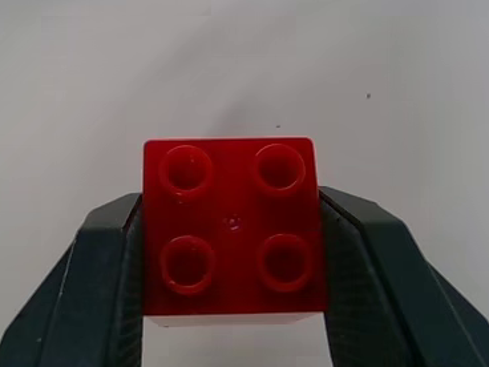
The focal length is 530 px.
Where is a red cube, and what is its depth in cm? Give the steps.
Pixel: (233, 238)
Endpoints: (232, 138), (235, 312)
Apparent size = √((235 − 232)² + (312 − 138)²) = 174 px
Actual size ≈ 2.9 cm
Distance from the camera = focal length × actual size / apparent size = 530 × 2.9 / 174 = 8.8 cm
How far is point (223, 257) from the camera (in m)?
0.087
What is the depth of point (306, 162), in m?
0.091
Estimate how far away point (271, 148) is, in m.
0.091
